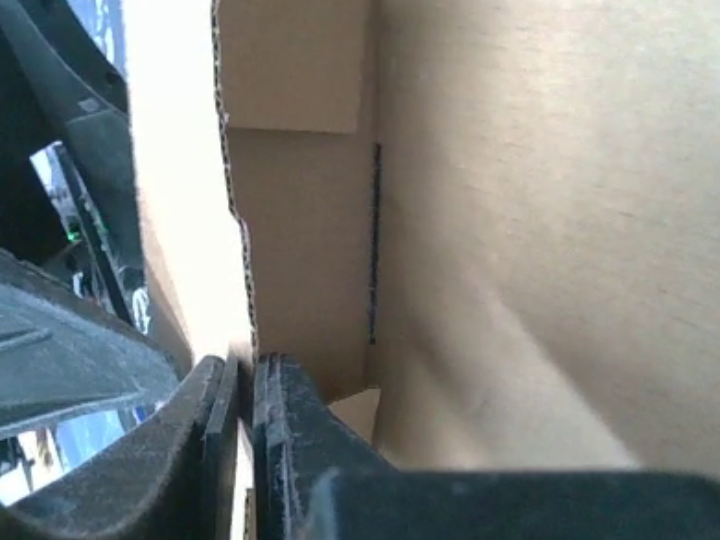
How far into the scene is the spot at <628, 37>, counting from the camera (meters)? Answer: 0.129
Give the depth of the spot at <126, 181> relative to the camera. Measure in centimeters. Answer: 23.5
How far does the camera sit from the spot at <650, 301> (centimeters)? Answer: 13.5
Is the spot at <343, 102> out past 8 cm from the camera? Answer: yes
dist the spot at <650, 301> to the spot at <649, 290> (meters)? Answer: 0.002
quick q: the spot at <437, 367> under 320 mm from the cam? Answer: yes
